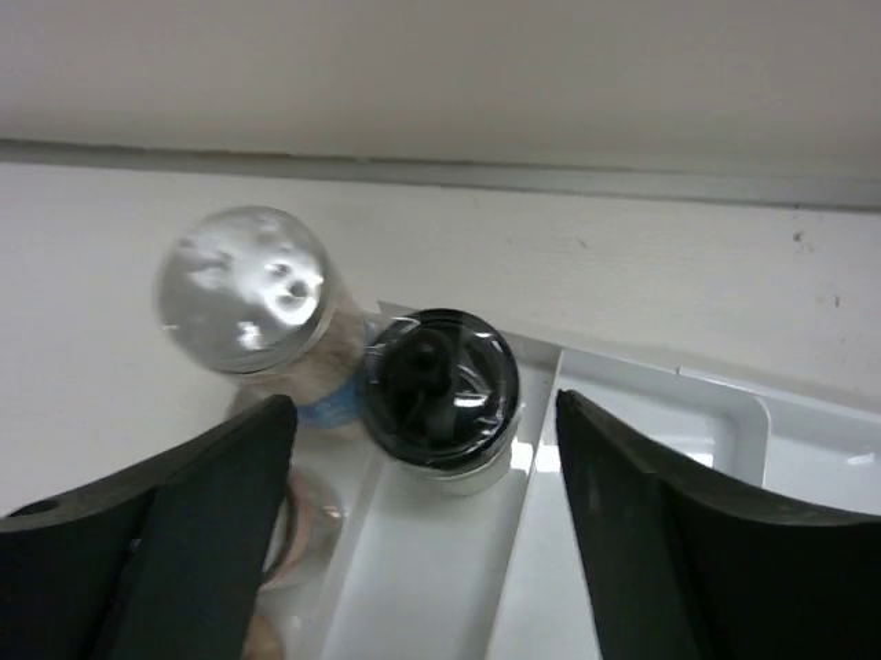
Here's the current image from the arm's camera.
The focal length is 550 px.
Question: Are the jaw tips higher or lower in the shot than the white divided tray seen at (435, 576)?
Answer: Higher

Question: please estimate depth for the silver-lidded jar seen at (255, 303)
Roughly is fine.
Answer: Approximately 18 cm

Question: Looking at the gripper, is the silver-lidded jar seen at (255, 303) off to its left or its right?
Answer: Left

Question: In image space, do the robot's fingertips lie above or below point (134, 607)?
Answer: Above

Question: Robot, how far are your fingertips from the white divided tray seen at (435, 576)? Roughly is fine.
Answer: Approximately 17 cm

